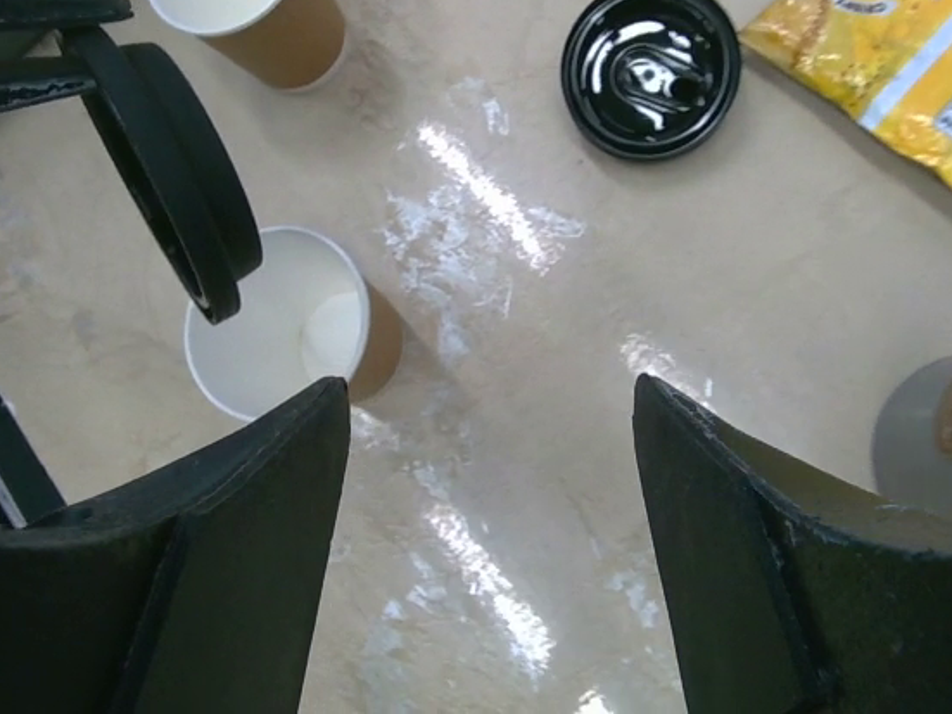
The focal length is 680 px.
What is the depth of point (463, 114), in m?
0.398
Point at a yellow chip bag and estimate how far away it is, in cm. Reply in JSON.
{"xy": [909, 23], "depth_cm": 33.2}
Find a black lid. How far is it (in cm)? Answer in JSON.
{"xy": [652, 61], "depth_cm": 35.2}
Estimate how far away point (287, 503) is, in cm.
10.5
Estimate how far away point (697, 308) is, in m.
0.354
